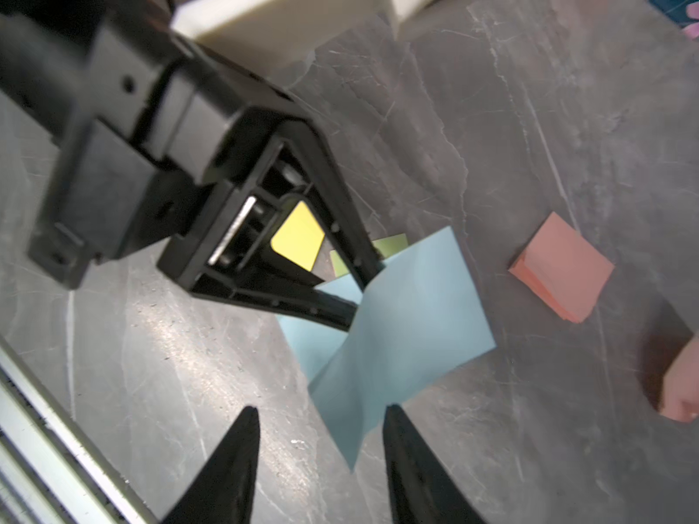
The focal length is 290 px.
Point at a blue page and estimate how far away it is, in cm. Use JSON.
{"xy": [420, 328], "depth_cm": 11.8}
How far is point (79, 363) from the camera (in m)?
0.27
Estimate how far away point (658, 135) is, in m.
0.31
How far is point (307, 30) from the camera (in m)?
0.09
